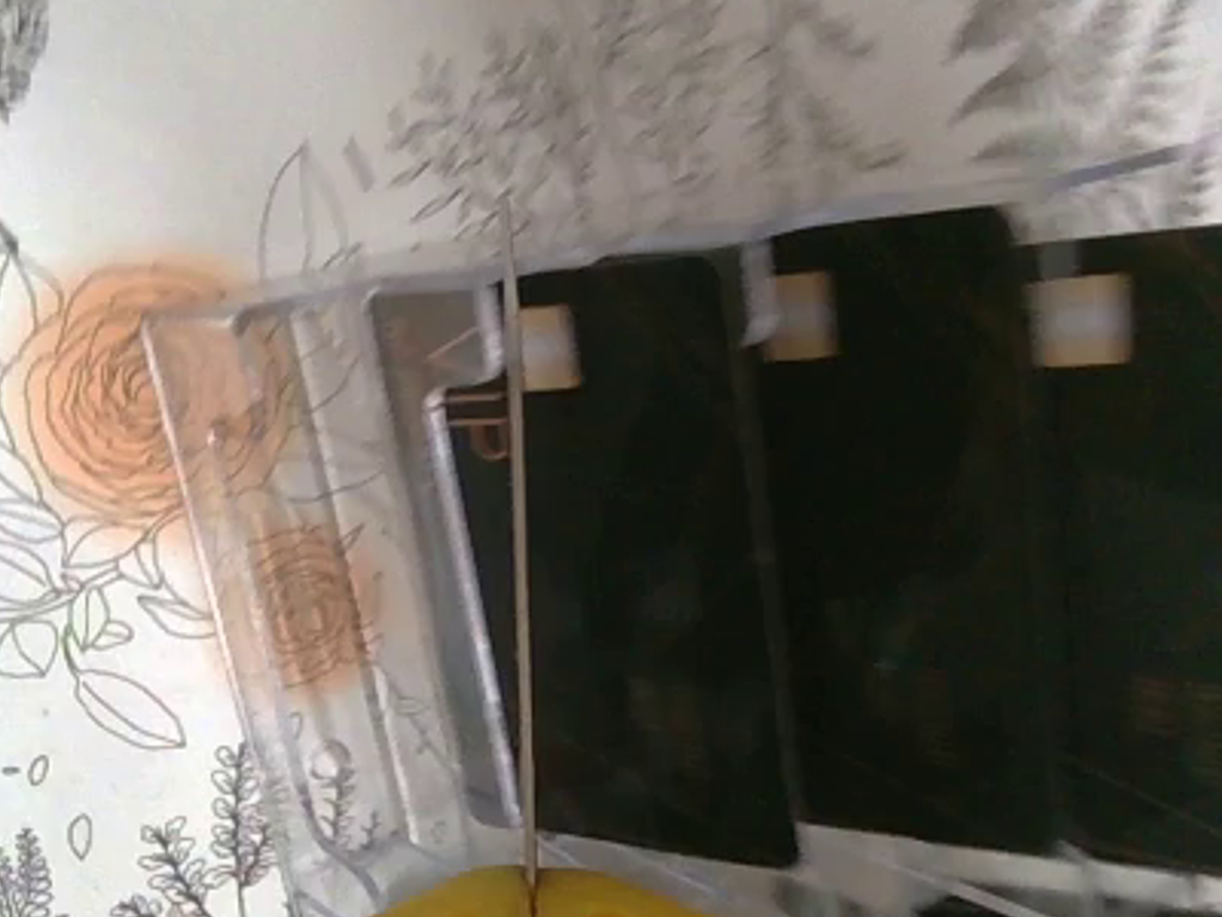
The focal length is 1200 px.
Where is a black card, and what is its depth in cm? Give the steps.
Location: (1196, 414)
Endpoints: (1183, 232), (1217, 873)
Size in the image = √((1217 - 1183)² + (873 - 232)²) = 642 px
True size ≈ 8.2 cm
Distance = focal length × true size / size in the image = 1200 × 8.2 / 642 = 15.3 cm
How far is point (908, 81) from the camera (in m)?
0.247
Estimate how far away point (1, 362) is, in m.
0.169
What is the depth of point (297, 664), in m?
0.198
